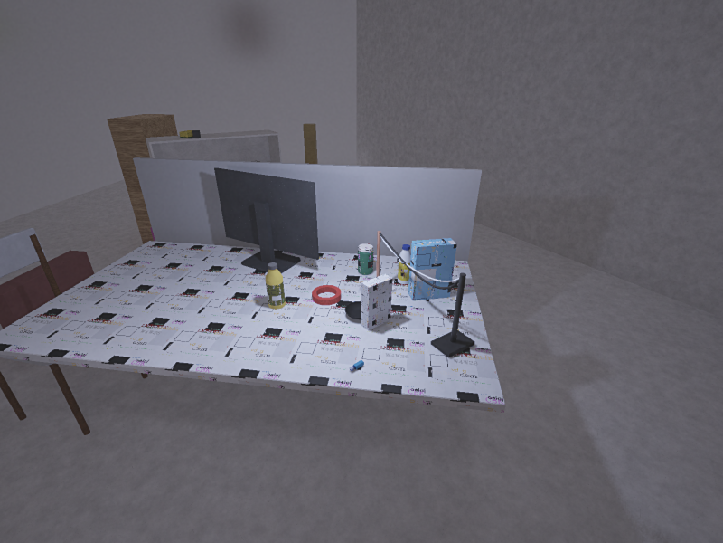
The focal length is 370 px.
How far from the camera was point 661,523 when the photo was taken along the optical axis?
1.411m

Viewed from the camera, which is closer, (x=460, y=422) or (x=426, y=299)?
(x=426, y=299)

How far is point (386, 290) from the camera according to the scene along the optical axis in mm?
1182

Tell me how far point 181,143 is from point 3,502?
6.755ft

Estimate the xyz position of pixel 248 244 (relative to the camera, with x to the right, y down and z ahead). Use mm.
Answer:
(-561, -133, 1845)

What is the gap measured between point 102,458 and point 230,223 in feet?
3.879

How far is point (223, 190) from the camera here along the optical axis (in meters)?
1.594

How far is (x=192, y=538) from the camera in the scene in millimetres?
1358

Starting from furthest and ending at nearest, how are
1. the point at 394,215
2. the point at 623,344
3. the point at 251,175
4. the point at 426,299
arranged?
the point at 623,344, the point at 394,215, the point at 251,175, the point at 426,299

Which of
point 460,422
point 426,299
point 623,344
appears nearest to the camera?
point 426,299

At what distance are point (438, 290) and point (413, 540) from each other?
917mm

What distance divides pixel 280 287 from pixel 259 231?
381mm

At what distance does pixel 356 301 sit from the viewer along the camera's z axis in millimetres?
1312

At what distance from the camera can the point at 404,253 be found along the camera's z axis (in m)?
1.425

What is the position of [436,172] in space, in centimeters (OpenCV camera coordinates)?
(31.4, -41.7, 156.1)

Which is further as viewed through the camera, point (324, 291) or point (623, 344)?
point (623, 344)

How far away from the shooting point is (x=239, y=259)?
65.70 inches

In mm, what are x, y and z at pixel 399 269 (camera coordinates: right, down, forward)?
(151, -9, 1456)

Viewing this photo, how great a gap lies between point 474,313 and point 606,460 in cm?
104.0

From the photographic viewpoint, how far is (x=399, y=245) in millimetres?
1737

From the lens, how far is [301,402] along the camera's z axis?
75.91 inches

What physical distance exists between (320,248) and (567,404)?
1.507 m
